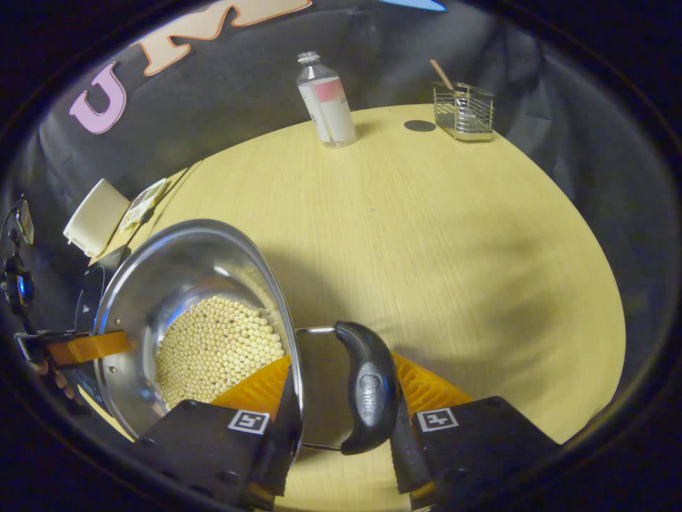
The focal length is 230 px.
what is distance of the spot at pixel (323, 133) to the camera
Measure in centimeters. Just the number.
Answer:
30.4
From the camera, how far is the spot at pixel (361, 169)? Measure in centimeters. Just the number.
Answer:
28.0
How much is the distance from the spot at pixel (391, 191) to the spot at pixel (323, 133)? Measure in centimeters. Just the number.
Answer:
16.6
